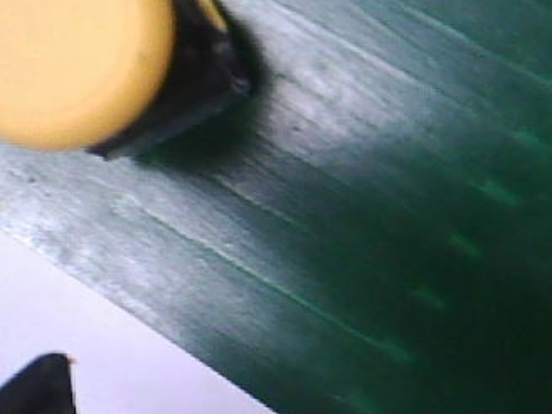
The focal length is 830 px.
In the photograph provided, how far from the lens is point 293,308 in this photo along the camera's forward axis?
198 mm

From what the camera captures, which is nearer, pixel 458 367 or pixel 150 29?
pixel 150 29

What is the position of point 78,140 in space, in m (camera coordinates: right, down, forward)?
(-0.030, -0.010, 0.126)

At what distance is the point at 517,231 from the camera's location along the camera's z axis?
0.628 feet

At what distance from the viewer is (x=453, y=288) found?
19.4 centimetres

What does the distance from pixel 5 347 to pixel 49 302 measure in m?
0.021

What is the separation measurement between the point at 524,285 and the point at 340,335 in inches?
1.76

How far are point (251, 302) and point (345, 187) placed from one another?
35mm

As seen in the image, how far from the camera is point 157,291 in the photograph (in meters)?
0.201

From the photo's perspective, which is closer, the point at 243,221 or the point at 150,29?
the point at 150,29

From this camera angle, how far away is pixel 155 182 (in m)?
0.200

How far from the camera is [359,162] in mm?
194

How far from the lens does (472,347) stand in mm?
194

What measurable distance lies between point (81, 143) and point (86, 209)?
7.7 centimetres

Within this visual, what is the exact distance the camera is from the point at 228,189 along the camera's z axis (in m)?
0.198

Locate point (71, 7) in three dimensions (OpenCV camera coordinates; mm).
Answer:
(-29, -29, 120)

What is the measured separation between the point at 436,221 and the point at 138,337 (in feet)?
0.410

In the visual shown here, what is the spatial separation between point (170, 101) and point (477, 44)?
0.261 ft

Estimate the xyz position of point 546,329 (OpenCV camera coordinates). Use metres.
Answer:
(0.063, 0.029, 0.192)

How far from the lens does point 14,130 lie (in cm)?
12.4

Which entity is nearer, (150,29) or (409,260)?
(150,29)
